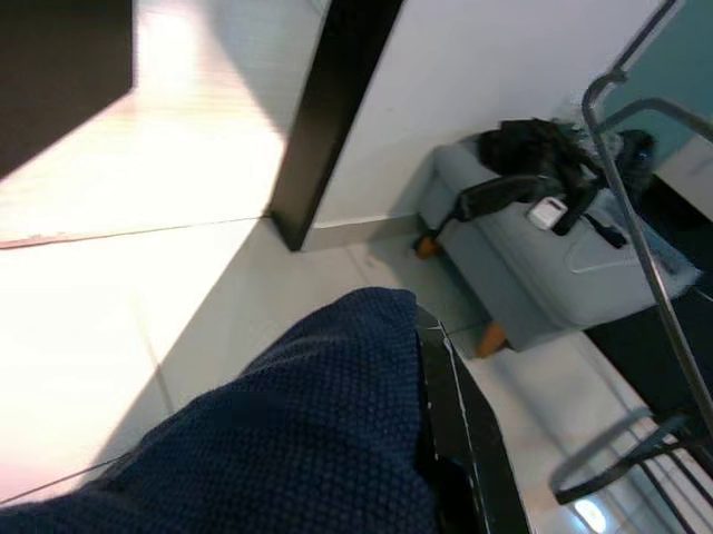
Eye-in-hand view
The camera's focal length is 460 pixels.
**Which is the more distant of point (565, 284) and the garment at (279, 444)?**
point (565, 284)

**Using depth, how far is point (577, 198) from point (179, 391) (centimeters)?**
97.5

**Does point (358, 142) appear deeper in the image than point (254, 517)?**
Yes

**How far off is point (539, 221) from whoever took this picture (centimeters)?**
99.5

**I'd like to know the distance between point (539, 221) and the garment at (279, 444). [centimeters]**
102.4

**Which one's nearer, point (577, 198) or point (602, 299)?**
point (602, 299)

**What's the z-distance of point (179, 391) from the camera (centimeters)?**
88.3

